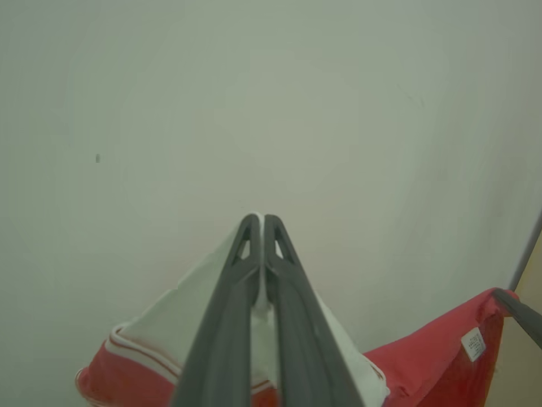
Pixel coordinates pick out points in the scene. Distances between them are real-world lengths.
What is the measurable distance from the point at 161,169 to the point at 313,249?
0.260m

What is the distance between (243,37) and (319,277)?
0.364 m

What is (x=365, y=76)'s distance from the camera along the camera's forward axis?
437 mm

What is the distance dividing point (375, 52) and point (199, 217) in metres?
0.377

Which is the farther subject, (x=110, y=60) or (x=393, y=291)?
(x=393, y=291)

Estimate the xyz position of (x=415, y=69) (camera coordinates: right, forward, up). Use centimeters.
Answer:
(25.9, 50.3, 24.0)

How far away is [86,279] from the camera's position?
270 millimetres

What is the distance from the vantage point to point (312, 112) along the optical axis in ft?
1.280

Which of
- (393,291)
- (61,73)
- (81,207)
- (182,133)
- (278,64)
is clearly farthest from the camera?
(393,291)

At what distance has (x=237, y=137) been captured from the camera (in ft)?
1.090

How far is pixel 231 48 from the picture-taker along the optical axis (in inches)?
12.13

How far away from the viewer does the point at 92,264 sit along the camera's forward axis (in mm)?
271

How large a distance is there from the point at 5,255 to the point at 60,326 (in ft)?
0.299

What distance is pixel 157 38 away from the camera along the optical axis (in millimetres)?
262

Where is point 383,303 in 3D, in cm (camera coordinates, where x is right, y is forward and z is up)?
(22.9, 59.0, -20.4)

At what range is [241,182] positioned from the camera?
0.346 metres

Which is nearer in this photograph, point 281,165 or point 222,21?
point 222,21

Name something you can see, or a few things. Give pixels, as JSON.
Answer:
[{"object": "soft red-and-white fabric garment", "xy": [431, 362]}]
